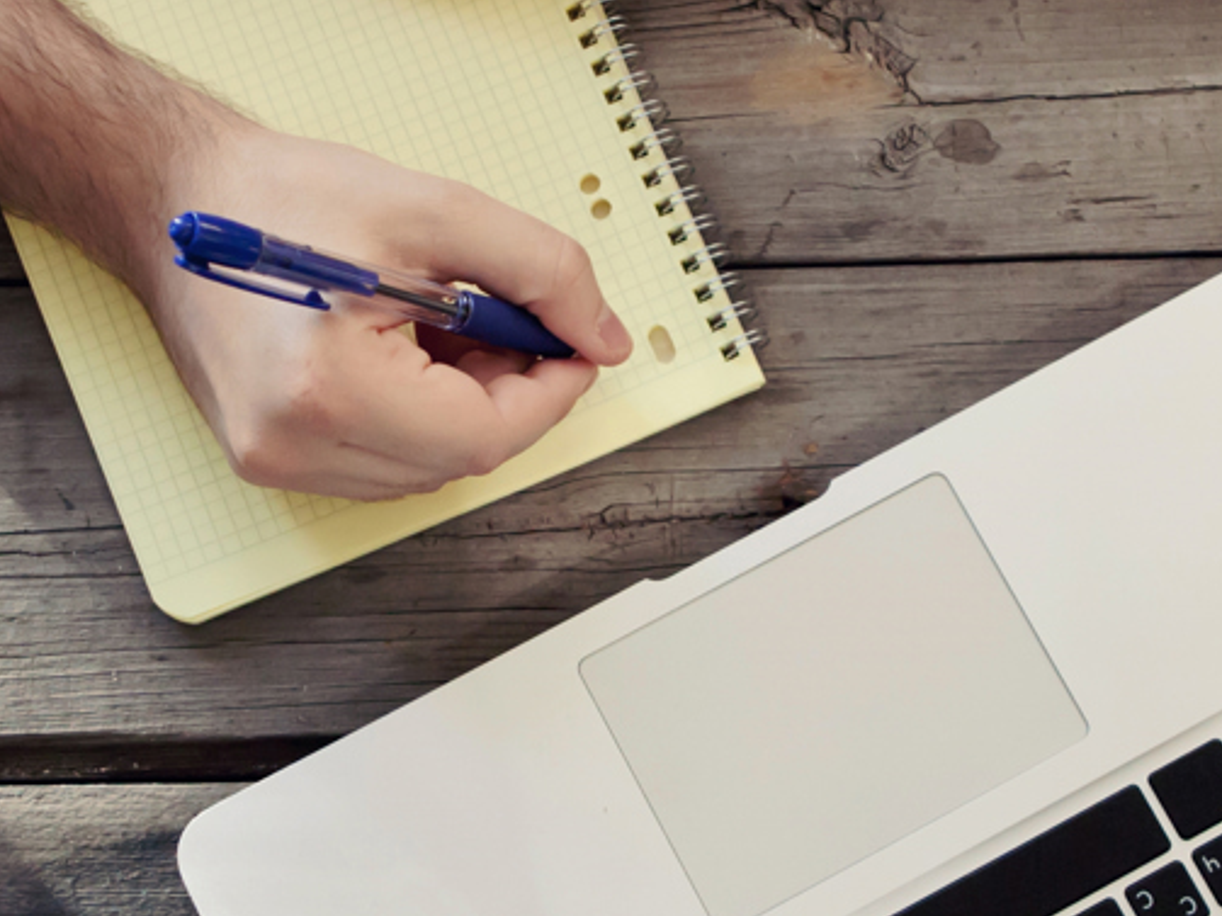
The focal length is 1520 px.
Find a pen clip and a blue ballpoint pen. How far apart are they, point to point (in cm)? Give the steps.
Pen clip: pixel (253, 285), depth ≈ 38.6 cm
Blue ballpoint pen: pixel (348, 275), depth ≈ 39.3 cm
Gap across the image ≈ 2.3 cm
Depth gap = 39.3 − 38.6 = 0.7 cm
Distance = √(gap across the image² + depth gap²) = √(2.3² + 0.7²) = 2.4 cm
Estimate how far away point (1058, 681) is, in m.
0.44
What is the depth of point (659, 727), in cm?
44.3
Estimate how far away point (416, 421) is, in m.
0.42
